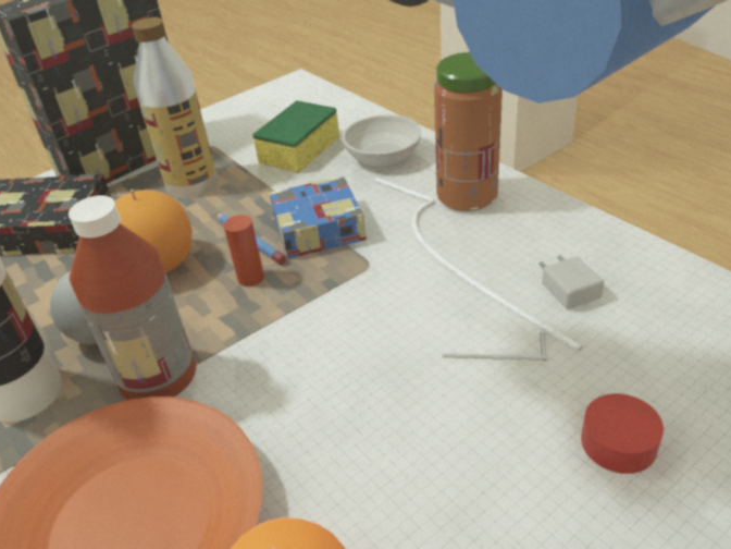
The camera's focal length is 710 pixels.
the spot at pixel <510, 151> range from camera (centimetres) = 229.4
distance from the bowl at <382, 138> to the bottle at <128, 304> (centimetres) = 42.8
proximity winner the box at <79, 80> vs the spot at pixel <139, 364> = spot at pixel <139, 364>
